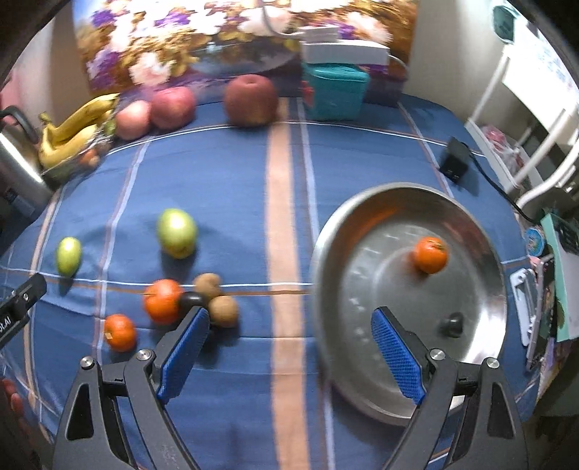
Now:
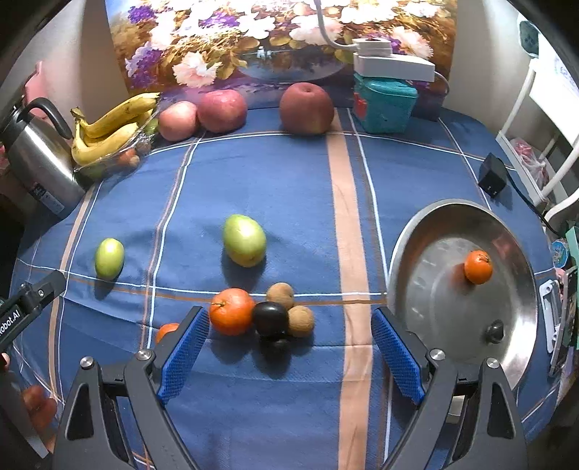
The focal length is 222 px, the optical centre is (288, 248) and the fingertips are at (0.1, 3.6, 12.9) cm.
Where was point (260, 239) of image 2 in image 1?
[190, 231]
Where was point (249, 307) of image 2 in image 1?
[175, 297]
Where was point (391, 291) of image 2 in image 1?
[316, 280]
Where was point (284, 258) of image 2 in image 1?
[215, 249]
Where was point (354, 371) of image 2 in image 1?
[285, 365]
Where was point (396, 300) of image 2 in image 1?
[323, 290]
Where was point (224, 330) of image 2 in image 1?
[156, 319]
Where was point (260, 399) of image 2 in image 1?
[193, 389]
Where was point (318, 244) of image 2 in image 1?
[249, 234]
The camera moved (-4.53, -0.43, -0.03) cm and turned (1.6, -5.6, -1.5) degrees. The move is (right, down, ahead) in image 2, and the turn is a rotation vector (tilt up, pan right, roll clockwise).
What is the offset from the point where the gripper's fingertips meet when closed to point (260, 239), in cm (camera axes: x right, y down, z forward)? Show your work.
In image 1: (190, 231)
Lens distortion: too large to triangulate
Depth ~ 19.0 cm
Right of the camera = (x - centre x) * depth / focal length = (260 - 288) * 19.0 / 222 = -2.4 cm
Down from the camera = (y - centre y) * depth / focal length = (239 - 248) * 19.0 / 222 = -0.8 cm
From the fingertips = (right, down, depth) - fingertips = (-2.4, -0.8, 19.0) - (0.1, 3.6, 12.9) = (-2.5, -4.4, 6.1) cm
Between the fingers? no
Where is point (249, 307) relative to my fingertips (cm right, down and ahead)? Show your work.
In image 1: (175, 297)
Lens distortion: too large to triangulate
Depth ~ 16.8 cm
Right of the camera ~ -3.1 cm
Down from the camera ~ 4.6 cm
From the fingertips = (right, down, depth) - fingertips = (-3.1, 4.6, 16.8) - (0.1, 3.6, 12.9) = (-3.2, 1.0, 3.9) cm
Between the fingers? no
